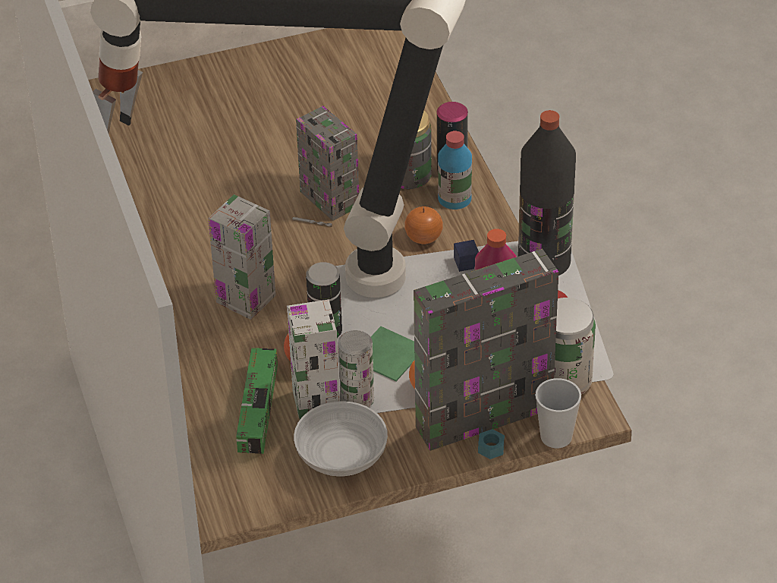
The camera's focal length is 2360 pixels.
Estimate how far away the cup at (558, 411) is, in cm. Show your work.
Actual size ≈ 10.7 cm
Edge pixels: (558, 378), (558, 447)
Apparent size = 447 - 378 = 69 px
Distance from the camera = focal length * actual size / apparent size = 2360 * 10.7 / 69 = 366.0 cm
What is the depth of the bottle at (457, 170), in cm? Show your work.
Actual size ≈ 5.6 cm
Edge pixels: (438, 170), (471, 170)
Apparent size = 471 - 438 = 33 px
Distance from the camera = focal length * actual size / apparent size = 2360 * 5.6 / 33 = 400.5 cm
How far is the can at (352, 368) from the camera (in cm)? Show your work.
Actual size ≈ 5.1 cm
Edge pixels: (339, 369), (373, 368)
Apparent size = sqrt((373 - 339)^2 + (369 - 368)^2) = 34 px
Distance from the camera = focal length * actual size / apparent size = 2360 * 5.1 / 34 = 354.0 cm
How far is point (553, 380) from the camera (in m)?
3.593
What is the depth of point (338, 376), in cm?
361.0
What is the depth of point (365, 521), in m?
4.431
